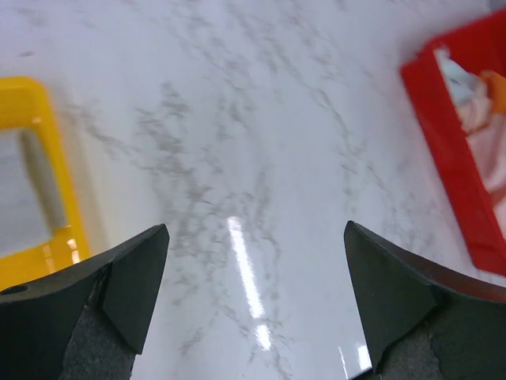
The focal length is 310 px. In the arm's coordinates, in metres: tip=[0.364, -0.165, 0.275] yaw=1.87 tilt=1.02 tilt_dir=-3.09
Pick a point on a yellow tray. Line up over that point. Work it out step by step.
Yellow tray: at (55, 158)
Spot straight below the gripper: (182, 223)
Offset right in the picture ~ -0.130 m
Offset up in the picture ~ 0.065 m
Picture right, in the arm's axes = (cos(yaw), sin(yaw)) = (cos(1.87), sin(1.87)) = (-0.295, 0.956)
Picture up, in the arm's axes = (-sin(yaw), cos(yaw)) = (-0.956, -0.295)
Move = offset right * picture right + offset up * picture up = -0.130 * (-0.295, 0.956) + 0.065 * (-0.956, -0.295) = (-0.024, -0.143) m
Goal = tip + move = (0.364, -0.165) + (-0.024, -0.143) = (0.340, -0.308) m
Length of the move = sqrt((-0.024)**2 + (-0.143)**2) = 0.145 m
Lined up already (within 0.02 m)? 0.145 >= 0.02, so no
